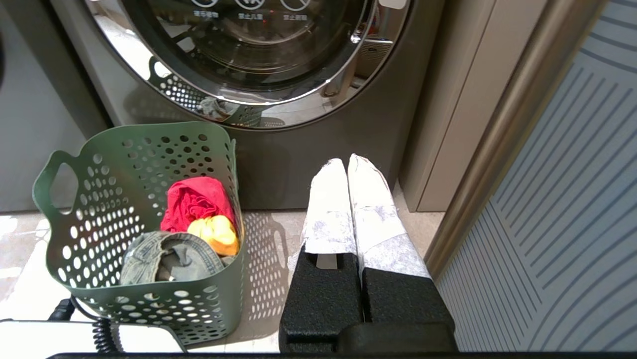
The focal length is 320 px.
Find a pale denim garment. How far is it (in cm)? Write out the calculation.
Location: (166, 256)
Opposite edges: (123, 259), (215, 253)
Apparent size = sqrt((215 - 123)^2 + (259 - 253)^2) = 92 px
Physical size ≈ 17.8 cm
Depth = focal length * physical size / apparent size = 320 * 17.8 / 92 = 61.9 cm
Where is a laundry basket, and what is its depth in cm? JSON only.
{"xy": [138, 157], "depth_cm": 67.9}
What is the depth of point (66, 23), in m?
0.540
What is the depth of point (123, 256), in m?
0.626
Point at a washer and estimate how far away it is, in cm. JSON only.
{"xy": [295, 70], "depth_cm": 59.9}
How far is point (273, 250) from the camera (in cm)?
80.3
